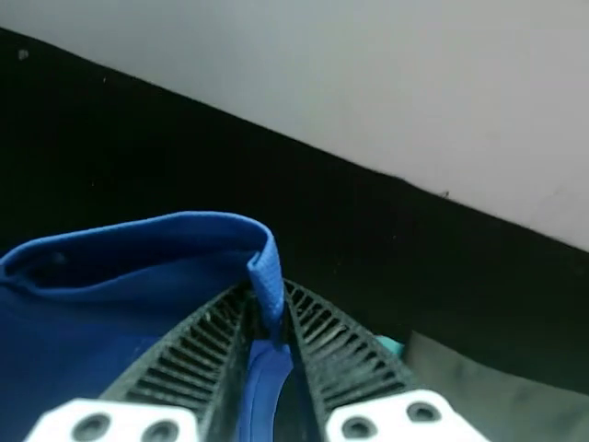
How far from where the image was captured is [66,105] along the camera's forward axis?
0.358 meters

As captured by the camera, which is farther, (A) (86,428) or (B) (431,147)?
(B) (431,147)

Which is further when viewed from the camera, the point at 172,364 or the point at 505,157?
the point at 505,157

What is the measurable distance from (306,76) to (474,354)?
0.267 meters

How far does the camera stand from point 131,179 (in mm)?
343

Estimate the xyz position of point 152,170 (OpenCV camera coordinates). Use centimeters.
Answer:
(-11.6, -3.8, 35.0)

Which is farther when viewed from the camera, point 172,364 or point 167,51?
point 167,51

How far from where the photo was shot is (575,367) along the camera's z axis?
0.362 m

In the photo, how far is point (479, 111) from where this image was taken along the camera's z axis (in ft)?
1.098

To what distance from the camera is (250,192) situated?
364mm

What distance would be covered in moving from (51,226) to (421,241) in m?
0.306

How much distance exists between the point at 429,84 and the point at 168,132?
22.2 cm

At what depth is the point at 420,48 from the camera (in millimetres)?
302

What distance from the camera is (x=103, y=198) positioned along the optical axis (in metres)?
0.330

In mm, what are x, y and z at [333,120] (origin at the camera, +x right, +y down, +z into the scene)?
(38, -86, 378)

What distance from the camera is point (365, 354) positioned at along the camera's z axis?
0.314ft

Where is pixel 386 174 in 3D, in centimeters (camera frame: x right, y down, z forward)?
(9.3, -4.0, 41.0)

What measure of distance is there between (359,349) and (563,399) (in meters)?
0.264

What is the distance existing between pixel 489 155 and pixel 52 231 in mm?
359

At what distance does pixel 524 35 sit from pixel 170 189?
0.919ft

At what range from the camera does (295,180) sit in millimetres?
381
